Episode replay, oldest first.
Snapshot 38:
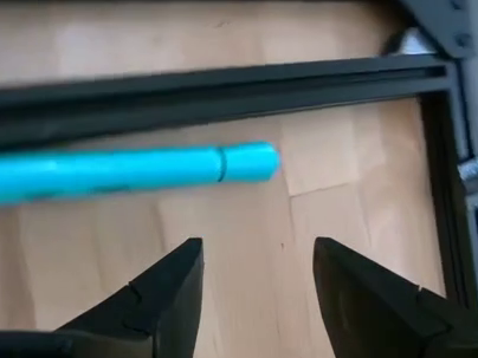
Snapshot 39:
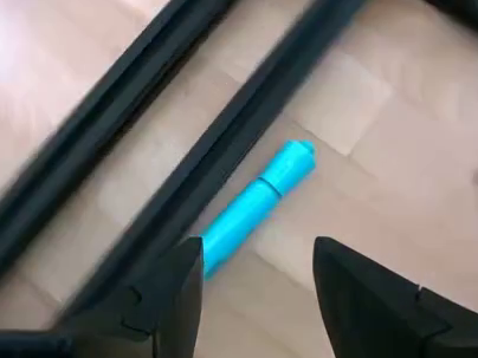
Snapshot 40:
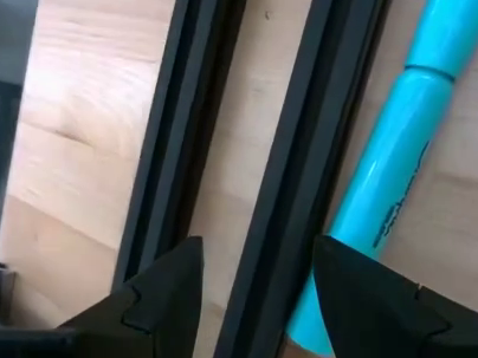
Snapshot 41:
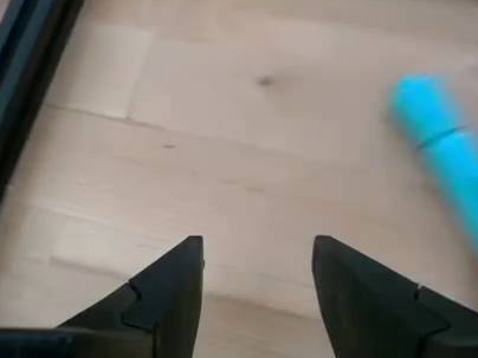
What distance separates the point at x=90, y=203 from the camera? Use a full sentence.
The range from the camera to the point at x=90, y=203 is 155 mm.
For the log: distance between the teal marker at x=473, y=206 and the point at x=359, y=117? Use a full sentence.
From the teal marker at x=473, y=206 to the point at x=359, y=117 it is 55 mm.
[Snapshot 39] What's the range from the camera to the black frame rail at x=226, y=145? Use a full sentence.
In camera coordinates, the black frame rail at x=226, y=145 has a depth of 177 mm.
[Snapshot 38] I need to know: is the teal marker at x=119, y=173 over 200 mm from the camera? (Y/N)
N
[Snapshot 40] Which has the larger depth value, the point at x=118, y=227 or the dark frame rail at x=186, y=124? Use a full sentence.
For the point at x=118, y=227 versus the dark frame rail at x=186, y=124, the deeper object is the point at x=118, y=227.
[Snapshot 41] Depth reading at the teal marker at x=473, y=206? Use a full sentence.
The depth of the teal marker at x=473, y=206 is 146 mm.
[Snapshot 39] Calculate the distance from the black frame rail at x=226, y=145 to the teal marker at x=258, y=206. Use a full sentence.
The estimated distance from the teal marker at x=258, y=206 to the black frame rail at x=226, y=145 is 31 mm.
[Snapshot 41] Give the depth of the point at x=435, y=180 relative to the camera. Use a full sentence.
Seen from the camera, the point at x=435, y=180 lies at a depth of 162 mm.
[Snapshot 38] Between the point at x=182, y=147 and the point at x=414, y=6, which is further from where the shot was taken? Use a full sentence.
Of the point at x=414, y=6 and the point at x=182, y=147, the one sitting further away is the point at x=414, y=6.
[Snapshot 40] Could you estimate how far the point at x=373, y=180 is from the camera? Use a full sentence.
The range from the camera to the point at x=373, y=180 is 118 mm.
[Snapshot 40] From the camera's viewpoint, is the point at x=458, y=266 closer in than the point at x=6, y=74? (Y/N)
Y
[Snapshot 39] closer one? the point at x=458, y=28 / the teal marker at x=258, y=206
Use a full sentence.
Between the point at x=458, y=28 and the teal marker at x=258, y=206, the one that comes first in depth is the teal marker at x=258, y=206.
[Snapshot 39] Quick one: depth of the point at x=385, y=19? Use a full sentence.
The distance from the camera to the point at x=385, y=19 is 215 mm.
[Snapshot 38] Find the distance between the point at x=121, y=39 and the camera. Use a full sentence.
The point at x=121, y=39 lies at roughly 160 mm from the camera.
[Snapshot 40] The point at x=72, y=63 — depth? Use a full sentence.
The scene depth at the point at x=72, y=63 is 207 mm.
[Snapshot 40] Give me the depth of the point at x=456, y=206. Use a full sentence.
The distance between the lens and the point at x=456, y=206 is 123 mm.
